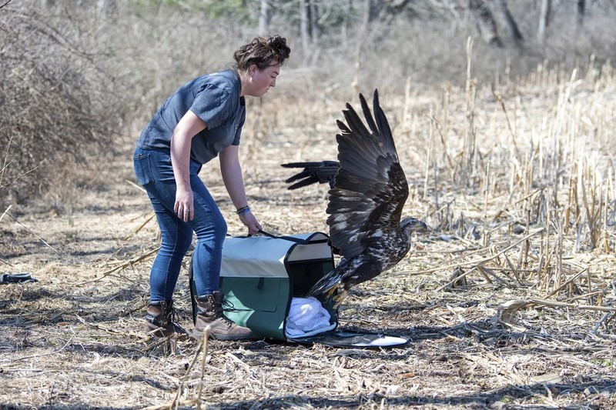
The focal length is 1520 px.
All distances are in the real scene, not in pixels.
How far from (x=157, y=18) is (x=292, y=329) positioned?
21347 millimetres

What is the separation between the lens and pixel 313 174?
1077 cm

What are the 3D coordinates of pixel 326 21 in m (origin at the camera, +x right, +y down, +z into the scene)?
(0.74, -7.20, 59.28)

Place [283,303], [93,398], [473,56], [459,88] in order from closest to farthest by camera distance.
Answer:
[93,398] < [283,303] < [459,88] < [473,56]

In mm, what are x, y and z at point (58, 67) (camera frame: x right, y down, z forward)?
(-2957, -1636, 18000)

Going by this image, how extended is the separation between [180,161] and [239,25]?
42.4 metres

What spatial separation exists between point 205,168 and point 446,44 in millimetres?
23358

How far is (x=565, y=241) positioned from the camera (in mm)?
13875

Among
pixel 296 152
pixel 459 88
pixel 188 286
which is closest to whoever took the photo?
pixel 188 286

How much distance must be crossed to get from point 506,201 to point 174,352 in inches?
348

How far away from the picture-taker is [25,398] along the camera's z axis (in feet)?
23.9

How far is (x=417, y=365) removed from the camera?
856cm

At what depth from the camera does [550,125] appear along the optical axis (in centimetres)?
1900

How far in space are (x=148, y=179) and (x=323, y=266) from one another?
179 cm

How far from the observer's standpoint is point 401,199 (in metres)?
9.48

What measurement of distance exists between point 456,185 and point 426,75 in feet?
87.5

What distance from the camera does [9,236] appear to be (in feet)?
48.0

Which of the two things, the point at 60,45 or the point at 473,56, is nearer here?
the point at 60,45

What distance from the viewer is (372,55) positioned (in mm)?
47125

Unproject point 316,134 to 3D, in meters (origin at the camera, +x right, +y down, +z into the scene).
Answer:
(0.18, -1.42, 30.42)

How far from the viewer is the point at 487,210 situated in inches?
632

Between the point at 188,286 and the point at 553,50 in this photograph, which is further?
the point at 553,50
